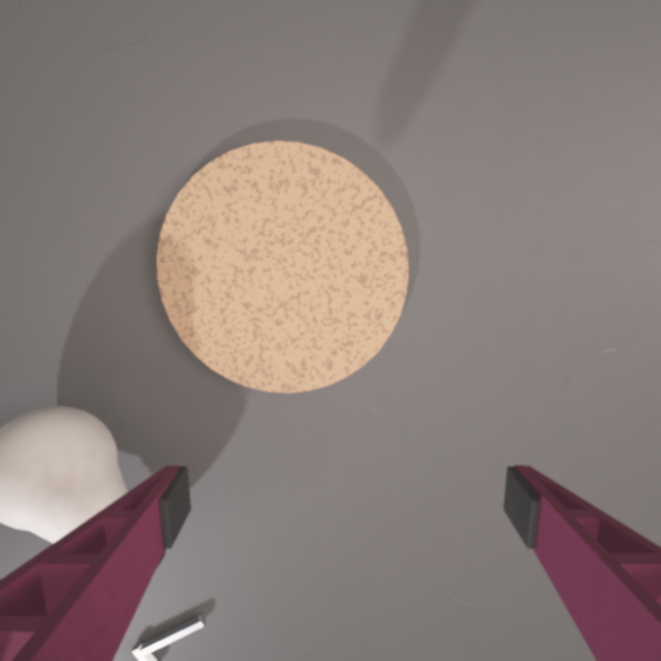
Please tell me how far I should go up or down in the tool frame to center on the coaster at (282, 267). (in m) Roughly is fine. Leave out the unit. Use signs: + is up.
0.06
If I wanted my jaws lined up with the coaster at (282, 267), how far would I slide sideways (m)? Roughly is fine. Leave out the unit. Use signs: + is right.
-0.02
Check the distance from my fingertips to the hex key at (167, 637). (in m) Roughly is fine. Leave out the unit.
0.15
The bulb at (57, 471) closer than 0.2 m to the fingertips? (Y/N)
Y
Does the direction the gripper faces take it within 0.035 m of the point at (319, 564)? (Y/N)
N
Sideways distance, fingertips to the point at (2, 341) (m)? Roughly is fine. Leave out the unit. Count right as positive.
-0.13
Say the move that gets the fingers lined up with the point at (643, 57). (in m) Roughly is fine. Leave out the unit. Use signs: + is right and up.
[0.10, 0.13]
